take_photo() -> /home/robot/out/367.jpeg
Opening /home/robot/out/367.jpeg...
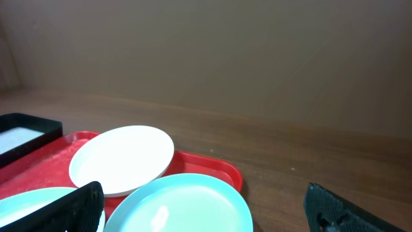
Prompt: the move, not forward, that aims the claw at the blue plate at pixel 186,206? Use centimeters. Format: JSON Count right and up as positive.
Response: {"right_cm": -2.6, "up_cm": -17.7}

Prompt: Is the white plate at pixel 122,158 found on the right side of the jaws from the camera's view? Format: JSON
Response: {"estimate": false}

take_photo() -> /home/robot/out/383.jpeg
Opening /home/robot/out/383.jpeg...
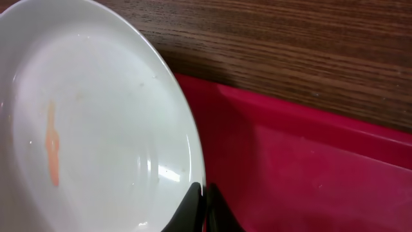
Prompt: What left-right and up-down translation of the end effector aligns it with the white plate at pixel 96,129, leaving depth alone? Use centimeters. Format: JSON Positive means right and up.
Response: {"right_cm": -6.9, "up_cm": 0.7}

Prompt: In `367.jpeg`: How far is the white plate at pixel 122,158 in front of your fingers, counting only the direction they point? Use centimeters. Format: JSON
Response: {"estimate_cm": 27.2}

